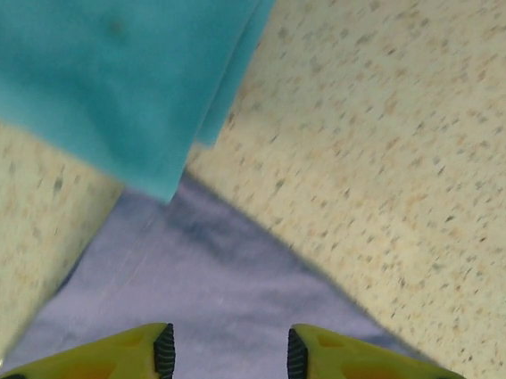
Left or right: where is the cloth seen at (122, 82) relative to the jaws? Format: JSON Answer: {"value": "left"}
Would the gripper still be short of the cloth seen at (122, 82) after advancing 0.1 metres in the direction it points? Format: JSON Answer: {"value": false}
